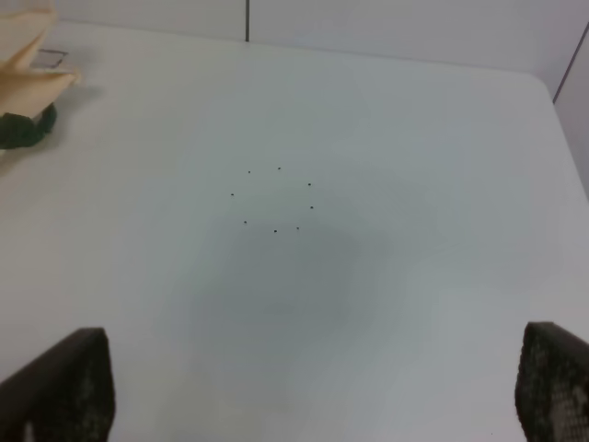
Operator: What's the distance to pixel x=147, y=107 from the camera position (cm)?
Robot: 63.0 centimetres from the camera.
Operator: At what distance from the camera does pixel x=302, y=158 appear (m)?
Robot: Around 0.586 metres.
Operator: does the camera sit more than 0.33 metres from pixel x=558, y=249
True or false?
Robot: True.
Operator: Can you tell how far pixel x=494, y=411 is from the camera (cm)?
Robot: I'd say 40.5 centimetres.
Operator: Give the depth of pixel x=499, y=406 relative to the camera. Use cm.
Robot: 40.8 centimetres from the camera.
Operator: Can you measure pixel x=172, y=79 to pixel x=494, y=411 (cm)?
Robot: They're about 49.9 centimetres apart.
